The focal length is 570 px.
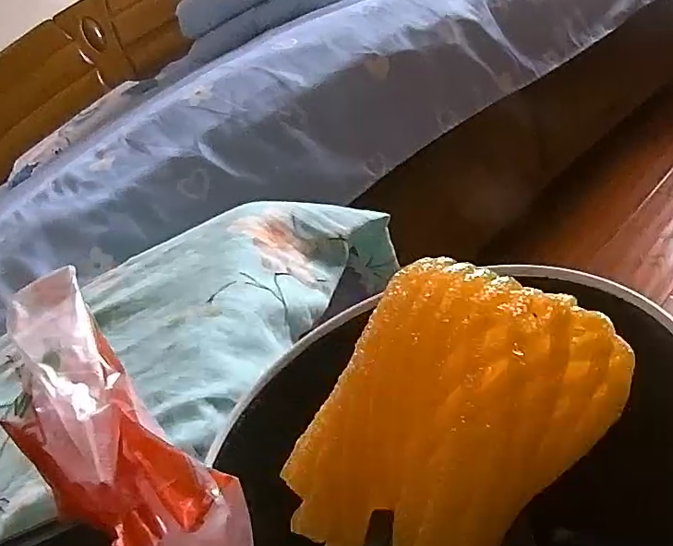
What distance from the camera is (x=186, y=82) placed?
141.3 centimetres

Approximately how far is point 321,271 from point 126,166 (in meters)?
0.377

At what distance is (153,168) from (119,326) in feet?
1.155

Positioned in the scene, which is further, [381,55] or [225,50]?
[225,50]

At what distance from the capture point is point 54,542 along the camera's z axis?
0.385ft

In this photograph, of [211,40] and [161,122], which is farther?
[211,40]

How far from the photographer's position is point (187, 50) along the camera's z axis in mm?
2512

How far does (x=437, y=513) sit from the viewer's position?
3.60 inches

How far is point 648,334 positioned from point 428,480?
13.7 cm

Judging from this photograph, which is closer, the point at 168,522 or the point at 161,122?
the point at 168,522

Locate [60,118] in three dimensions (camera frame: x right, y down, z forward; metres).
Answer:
(-1.227, -0.719, 2.249)

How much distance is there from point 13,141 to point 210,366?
7.936ft

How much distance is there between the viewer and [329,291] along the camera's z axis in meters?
0.383

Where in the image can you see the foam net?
[460,431]

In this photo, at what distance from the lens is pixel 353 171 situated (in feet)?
2.501

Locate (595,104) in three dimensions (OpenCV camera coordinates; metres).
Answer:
(0.528, -0.380, 1.091)

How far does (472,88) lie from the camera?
2.797 ft

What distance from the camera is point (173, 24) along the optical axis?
2.461m
